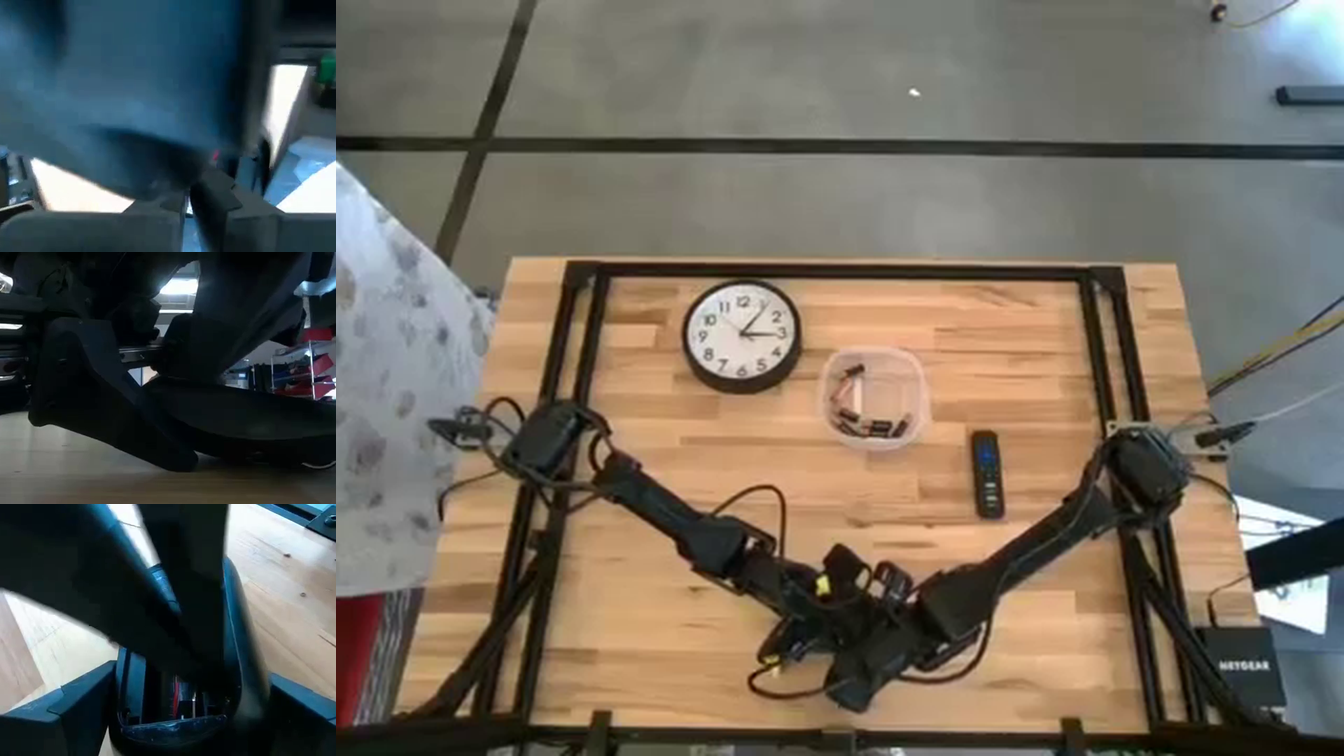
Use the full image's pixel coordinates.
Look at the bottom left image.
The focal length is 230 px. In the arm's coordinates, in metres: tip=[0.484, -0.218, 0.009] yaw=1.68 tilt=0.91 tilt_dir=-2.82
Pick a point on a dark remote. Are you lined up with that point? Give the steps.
Dark remote: pixel (178, 692)
Going straight down, the gripper lands at: (180, 670)
Gap right in the image ≈ 0.003 m
Gap up in the image ≈ -0.016 m
Image right, in the arm's axes = (cos(yaw), sin(yaw)) = (cos(1.68), sin(1.68)) = (-0.109, 0.994)
Image up, in the arm's axes = (-sin(yaw), cos(yaw)) = (-0.994, -0.109)
Move = gap right * image right + gap up * image up = 0.003 * (-0.109, 0.994) + (-0.016) * (-0.994, -0.109) = (0.016, 0.005) m
New position = tip + move = (0.484, -0.218) + (0.016, 0.005) = (0.500, -0.213) m
Length of the move = sqrt(0.016^2 + 0.005^2) = 0.017 m
Lined up (within 0.02 m)? 0.017 < 0.02, so yes
